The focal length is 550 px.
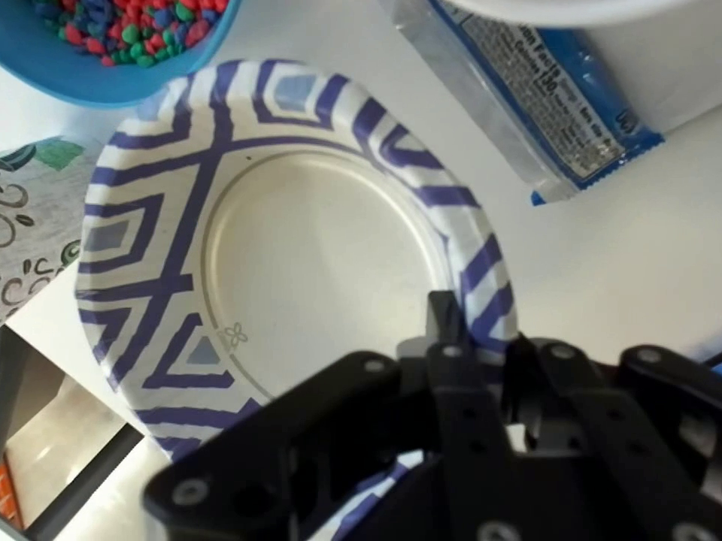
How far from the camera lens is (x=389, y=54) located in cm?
22.0

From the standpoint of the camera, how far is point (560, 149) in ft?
0.653

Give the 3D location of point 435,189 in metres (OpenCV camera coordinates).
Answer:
(0.019, -0.021, 0.141)

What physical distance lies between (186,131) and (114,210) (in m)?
0.039

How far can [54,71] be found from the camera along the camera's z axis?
0.743ft

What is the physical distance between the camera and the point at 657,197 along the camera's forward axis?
0.690 feet

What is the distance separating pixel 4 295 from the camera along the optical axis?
0.255 metres

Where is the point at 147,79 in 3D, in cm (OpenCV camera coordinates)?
(-8.4, -7.5, 21.6)

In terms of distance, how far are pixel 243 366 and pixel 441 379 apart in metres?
0.129

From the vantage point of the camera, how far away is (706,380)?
113 millimetres

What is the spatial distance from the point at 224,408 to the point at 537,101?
0.162m

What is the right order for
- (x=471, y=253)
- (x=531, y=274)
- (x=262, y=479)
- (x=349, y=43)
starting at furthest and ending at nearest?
(x=531, y=274) → (x=349, y=43) → (x=471, y=253) → (x=262, y=479)

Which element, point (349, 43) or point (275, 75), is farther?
point (349, 43)

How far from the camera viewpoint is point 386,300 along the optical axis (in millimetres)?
200

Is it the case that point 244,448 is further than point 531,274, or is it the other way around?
point 531,274

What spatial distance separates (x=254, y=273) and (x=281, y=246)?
0.054ft

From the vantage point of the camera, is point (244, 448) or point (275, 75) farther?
point (275, 75)

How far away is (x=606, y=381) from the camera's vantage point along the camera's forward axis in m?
0.118

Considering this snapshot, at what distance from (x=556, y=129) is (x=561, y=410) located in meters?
0.122

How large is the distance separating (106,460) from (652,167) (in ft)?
4.260

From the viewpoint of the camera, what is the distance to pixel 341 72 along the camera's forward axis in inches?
9.17

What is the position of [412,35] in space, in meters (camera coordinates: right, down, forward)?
(0.018, -0.080, 0.189)

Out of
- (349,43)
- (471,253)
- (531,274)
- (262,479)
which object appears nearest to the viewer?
(262,479)
